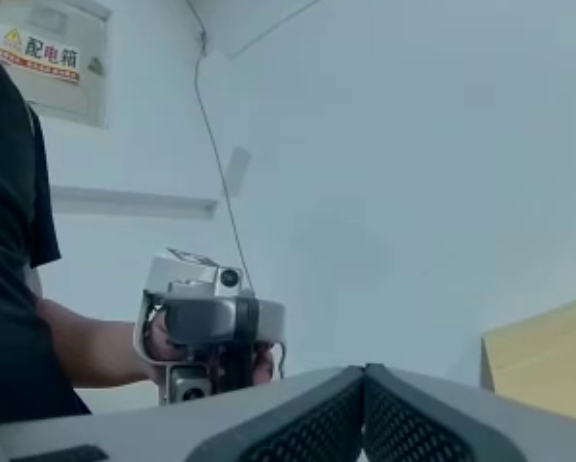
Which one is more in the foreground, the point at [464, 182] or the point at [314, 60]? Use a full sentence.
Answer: In this photo, of the point at [464, 182] and the point at [314, 60], the one closer to the camera is the point at [464, 182].
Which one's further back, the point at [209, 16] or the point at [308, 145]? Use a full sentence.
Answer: Of the point at [209, 16] and the point at [308, 145], the one farther from the camera is the point at [209, 16].
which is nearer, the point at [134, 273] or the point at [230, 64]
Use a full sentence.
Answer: Of the point at [134, 273] and the point at [230, 64], the camera is closer to the point at [134, 273].
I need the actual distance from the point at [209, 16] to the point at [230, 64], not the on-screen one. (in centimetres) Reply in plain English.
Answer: Straight-line distance, the point at [209, 16] to the point at [230, 64]: 38.4 cm.
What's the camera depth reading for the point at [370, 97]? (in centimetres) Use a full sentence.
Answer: The distance between the lens and the point at [370, 97] is 93.5 cm.
